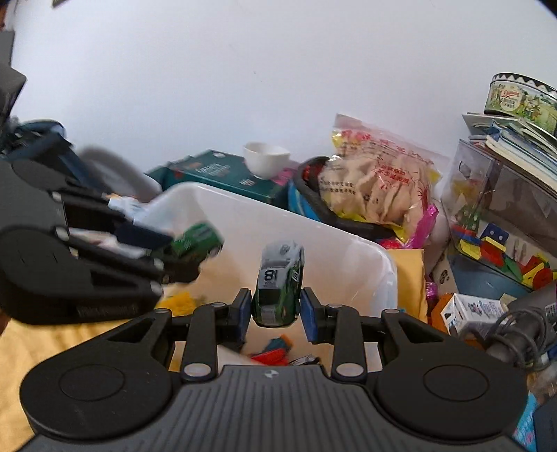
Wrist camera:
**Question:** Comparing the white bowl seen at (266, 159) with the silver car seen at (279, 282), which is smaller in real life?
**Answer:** The silver car.

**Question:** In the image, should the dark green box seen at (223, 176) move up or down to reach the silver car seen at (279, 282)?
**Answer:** Down.

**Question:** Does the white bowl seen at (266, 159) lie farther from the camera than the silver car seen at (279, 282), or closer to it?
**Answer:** Farther.

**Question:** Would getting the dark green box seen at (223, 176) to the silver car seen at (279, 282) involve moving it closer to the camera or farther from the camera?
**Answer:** Closer.

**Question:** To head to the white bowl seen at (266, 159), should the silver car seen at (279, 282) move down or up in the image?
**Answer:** Up.

